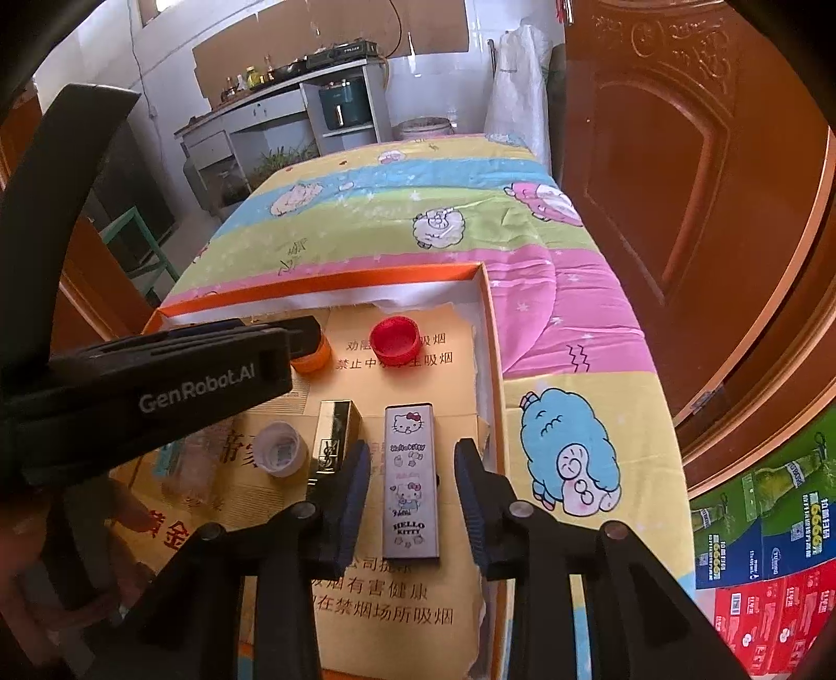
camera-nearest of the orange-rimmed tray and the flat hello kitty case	flat hello kitty case
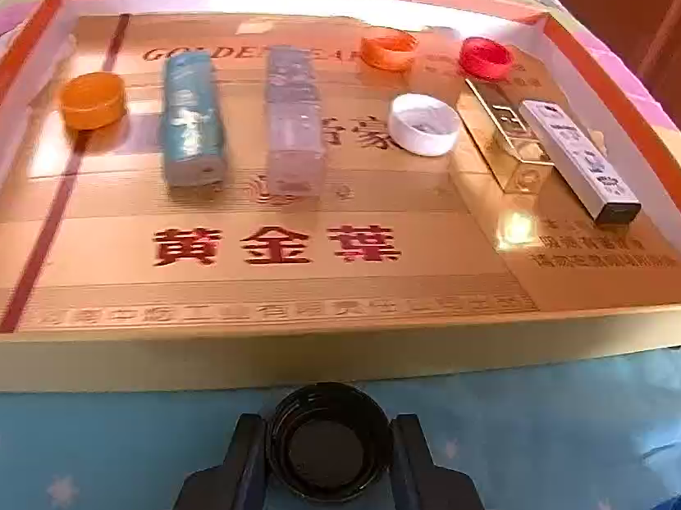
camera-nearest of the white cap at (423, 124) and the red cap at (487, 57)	white cap
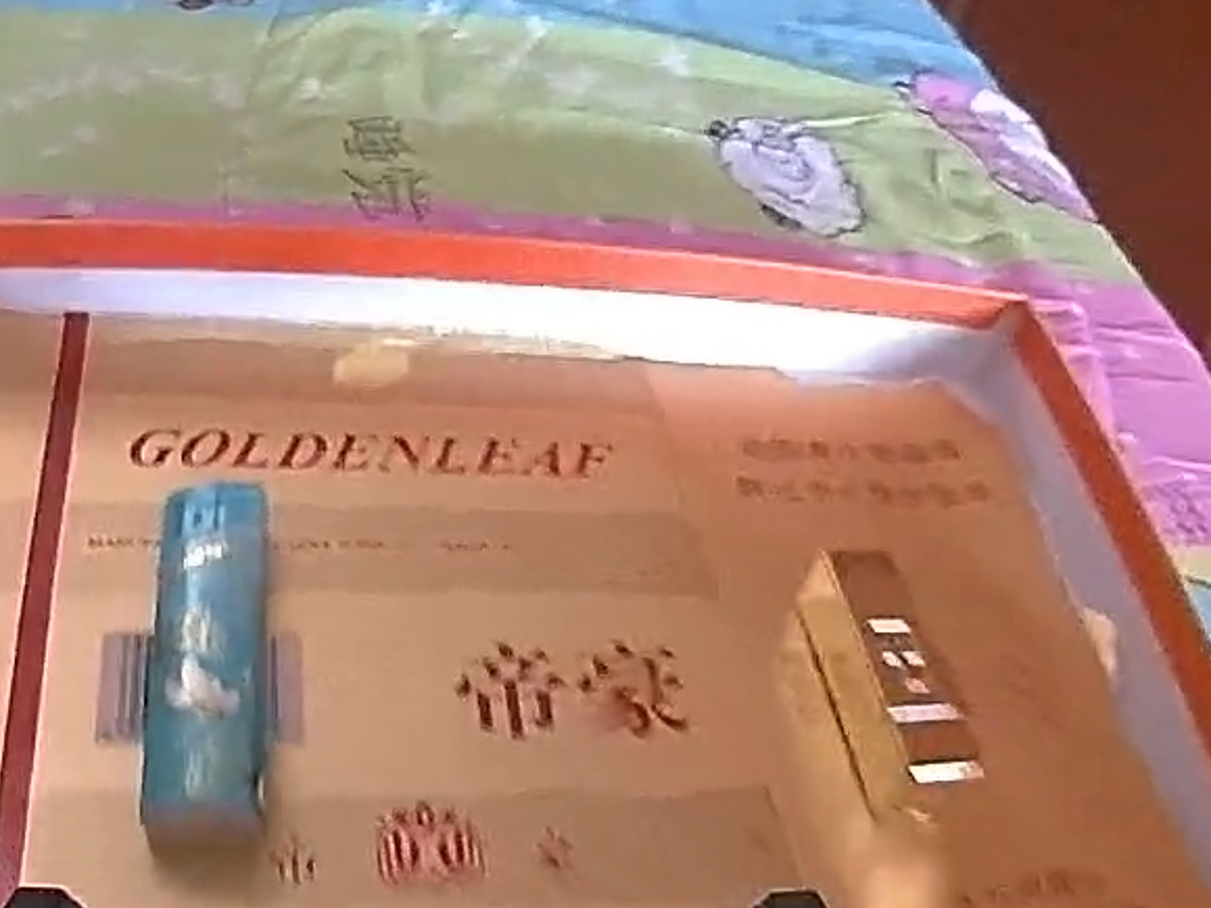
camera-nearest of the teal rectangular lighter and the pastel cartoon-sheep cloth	teal rectangular lighter
